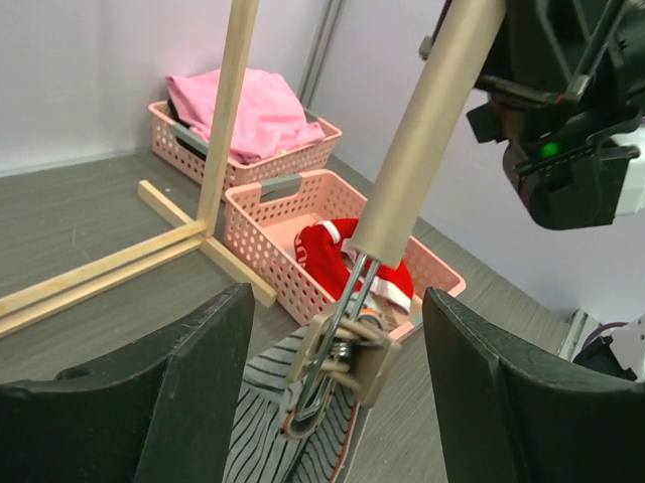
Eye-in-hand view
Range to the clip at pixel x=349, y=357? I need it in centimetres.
12.9 centimetres
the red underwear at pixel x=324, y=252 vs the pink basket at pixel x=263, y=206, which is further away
the pink basket
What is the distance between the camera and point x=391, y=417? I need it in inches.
19.4 inches
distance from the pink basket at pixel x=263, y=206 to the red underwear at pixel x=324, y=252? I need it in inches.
6.2 inches
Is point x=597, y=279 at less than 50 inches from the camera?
yep
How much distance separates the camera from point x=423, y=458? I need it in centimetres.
46.6 centimetres
